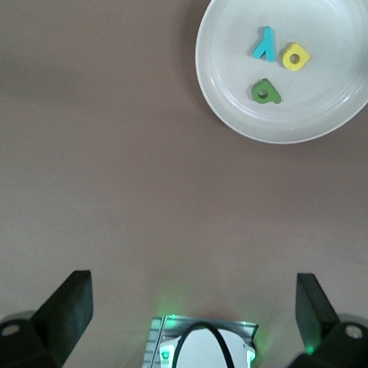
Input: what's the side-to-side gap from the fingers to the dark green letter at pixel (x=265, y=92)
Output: right by 6.2 centimetres
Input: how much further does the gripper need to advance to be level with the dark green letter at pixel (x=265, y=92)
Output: 23.2 centimetres
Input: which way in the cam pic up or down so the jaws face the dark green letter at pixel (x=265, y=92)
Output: up
